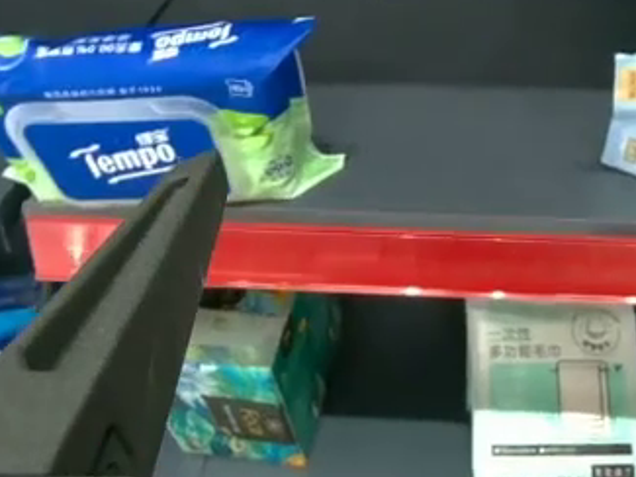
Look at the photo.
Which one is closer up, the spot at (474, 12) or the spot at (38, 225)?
The spot at (38, 225).
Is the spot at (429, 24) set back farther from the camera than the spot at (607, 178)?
Yes.
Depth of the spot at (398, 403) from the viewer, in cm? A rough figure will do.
Roughly 72 cm.
